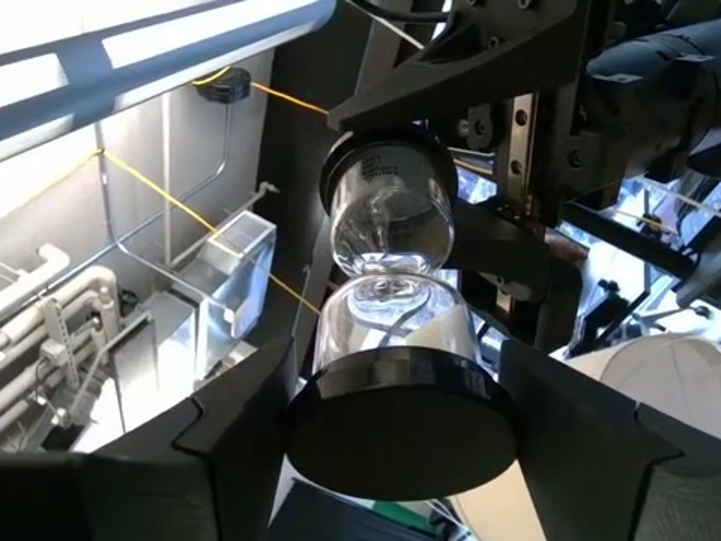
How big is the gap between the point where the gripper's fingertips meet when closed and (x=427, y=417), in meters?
0.025

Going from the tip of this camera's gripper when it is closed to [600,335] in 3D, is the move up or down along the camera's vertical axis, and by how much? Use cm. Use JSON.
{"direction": "down", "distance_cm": 23.8}

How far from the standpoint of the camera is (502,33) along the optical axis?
6.51 inches

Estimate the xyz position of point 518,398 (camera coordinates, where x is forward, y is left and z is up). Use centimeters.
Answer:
(9.3, -3.0, -2.4)

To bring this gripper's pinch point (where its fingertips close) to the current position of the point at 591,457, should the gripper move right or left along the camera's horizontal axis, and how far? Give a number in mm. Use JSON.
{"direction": "right", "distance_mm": 26}

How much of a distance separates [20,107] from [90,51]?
0.802ft

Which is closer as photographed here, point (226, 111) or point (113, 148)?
point (113, 148)

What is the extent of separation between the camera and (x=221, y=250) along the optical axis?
3825 millimetres

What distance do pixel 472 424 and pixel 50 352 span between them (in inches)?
118.27

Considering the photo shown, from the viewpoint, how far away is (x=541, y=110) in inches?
7.28

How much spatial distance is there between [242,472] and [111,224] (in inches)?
125.51

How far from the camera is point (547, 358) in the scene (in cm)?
9.4

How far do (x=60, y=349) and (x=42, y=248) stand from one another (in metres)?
0.554

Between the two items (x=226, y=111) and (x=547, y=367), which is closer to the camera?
(x=547, y=367)

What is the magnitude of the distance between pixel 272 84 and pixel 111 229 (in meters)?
1.634

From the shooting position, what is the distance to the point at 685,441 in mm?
63

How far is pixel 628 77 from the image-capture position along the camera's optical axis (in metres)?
0.180

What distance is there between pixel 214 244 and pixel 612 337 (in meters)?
2.925

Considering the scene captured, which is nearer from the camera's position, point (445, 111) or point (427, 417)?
point (427, 417)

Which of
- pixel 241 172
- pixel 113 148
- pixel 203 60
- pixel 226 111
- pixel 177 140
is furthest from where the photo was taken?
pixel 241 172

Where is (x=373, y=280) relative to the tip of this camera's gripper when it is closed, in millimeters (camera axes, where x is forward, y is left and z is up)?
(0, 5, 18)

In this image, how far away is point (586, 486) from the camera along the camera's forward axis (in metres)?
0.072

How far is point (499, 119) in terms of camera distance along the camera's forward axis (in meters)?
0.213

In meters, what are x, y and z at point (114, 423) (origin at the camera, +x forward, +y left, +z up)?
(3.261, 1.683, -1.044)

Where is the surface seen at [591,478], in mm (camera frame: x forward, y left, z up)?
(71, -33, -30)

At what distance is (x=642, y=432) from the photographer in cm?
6.5

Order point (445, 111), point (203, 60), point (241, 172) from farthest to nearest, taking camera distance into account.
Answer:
point (241, 172)
point (203, 60)
point (445, 111)
